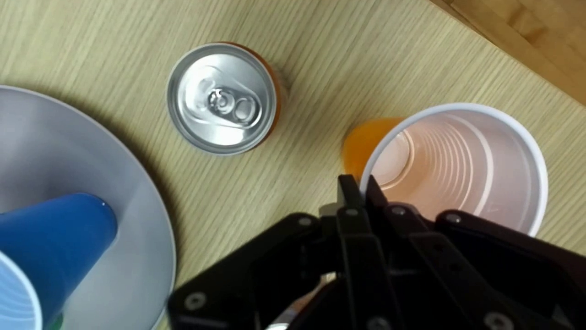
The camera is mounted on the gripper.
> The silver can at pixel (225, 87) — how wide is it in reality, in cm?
Probably around 5.5 cm.
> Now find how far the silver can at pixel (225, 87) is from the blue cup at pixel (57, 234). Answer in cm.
Around 15.4 cm, point to point.
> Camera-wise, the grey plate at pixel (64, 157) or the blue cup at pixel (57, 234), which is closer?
The blue cup is the nearer one.
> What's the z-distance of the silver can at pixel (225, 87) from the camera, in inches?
It's 6.4 in away.
